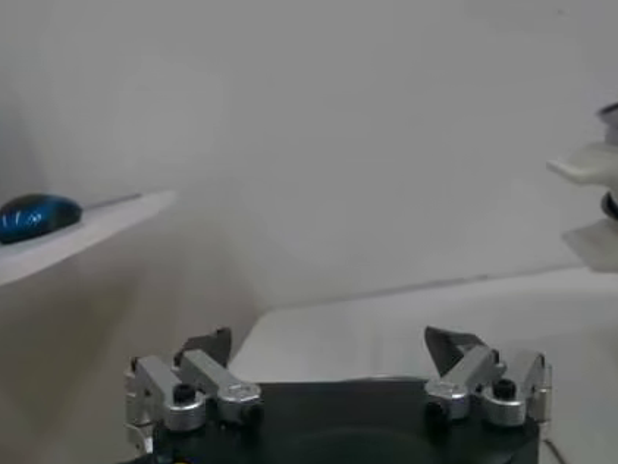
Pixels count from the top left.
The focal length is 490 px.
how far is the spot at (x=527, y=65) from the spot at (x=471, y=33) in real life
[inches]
About 3.2 inches apart.
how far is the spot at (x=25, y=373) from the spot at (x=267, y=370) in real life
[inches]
About 24.3 inches apart.
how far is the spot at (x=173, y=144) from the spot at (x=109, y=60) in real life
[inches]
About 6.4 inches apart.
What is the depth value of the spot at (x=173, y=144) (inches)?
Estimated at 29.1 inches.
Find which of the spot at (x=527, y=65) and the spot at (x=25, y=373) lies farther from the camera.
The spot at (x=25, y=373) is more distant.
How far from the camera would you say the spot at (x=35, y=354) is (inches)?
34.9 inches, roughly.
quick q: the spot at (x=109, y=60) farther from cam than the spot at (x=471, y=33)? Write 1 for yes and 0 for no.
1
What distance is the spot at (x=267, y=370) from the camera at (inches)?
That's 21.3 inches.
